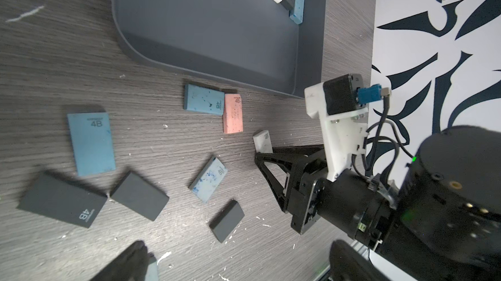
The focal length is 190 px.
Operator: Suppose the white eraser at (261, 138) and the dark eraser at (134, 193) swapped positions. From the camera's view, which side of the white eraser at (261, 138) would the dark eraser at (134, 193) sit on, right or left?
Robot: Right.
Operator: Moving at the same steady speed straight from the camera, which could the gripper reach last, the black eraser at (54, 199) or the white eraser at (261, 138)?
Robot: The white eraser.
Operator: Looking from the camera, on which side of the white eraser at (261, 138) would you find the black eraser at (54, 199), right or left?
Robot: Left.
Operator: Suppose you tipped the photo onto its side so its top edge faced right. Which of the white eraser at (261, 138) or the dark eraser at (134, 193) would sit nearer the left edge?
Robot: The dark eraser.
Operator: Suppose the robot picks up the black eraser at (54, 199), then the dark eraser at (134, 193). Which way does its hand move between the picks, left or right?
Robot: Right.
